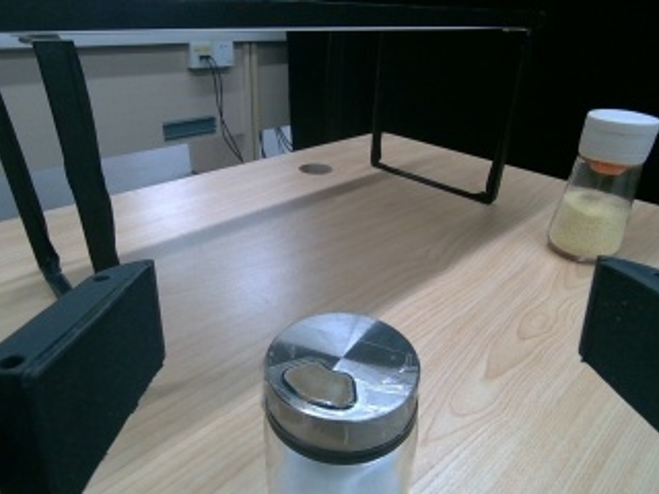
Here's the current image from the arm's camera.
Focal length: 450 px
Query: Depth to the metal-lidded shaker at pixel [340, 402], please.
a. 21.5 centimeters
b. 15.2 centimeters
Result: b. 15.2 centimeters
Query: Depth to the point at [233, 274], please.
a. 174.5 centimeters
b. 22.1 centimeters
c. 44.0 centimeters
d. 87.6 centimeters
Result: c. 44.0 centimeters
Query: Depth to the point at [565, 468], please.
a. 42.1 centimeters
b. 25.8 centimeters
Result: b. 25.8 centimeters
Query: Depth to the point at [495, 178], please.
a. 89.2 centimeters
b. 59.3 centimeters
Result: b. 59.3 centimeters
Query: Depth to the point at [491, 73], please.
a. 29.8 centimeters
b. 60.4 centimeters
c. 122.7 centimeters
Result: c. 122.7 centimeters
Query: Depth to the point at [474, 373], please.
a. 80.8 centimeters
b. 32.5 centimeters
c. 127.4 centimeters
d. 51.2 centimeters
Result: b. 32.5 centimeters
